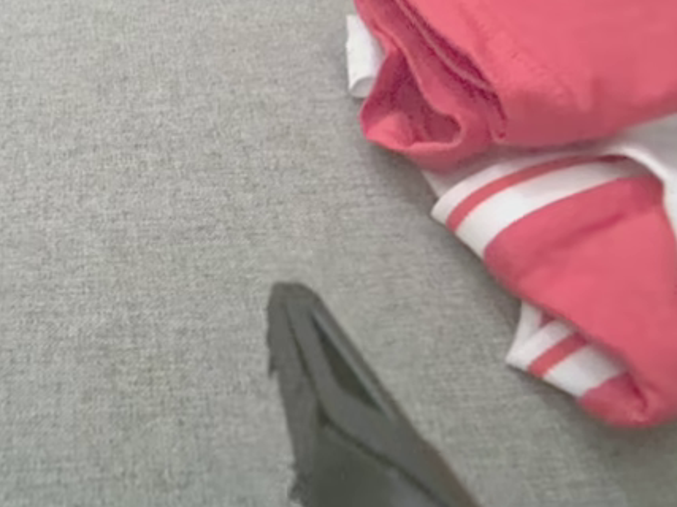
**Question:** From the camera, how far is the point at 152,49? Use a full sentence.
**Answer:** The range from the camera to the point at 152,49 is 24.5 centimetres.

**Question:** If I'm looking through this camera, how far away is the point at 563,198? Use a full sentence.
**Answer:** The camera sees the point at 563,198 at a depth of 18.5 centimetres.

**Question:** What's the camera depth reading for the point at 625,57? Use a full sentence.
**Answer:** The point at 625,57 lies at roughly 19.2 centimetres from the camera.

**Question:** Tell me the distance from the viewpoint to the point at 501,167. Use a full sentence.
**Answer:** Judging by eye, the point at 501,167 is 19.4 centimetres from the camera.

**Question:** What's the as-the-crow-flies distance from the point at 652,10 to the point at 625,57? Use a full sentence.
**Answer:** The Euclidean distance from the point at 652,10 to the point at 625,57 measures 1.8 centimetres.

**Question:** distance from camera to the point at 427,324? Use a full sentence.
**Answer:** From the lens, the point at 427,324 is about 18.0 centimetres away.

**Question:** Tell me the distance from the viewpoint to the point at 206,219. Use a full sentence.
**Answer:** The z-distance from the camera to the point at 206,219 is 19.1 centimetres.

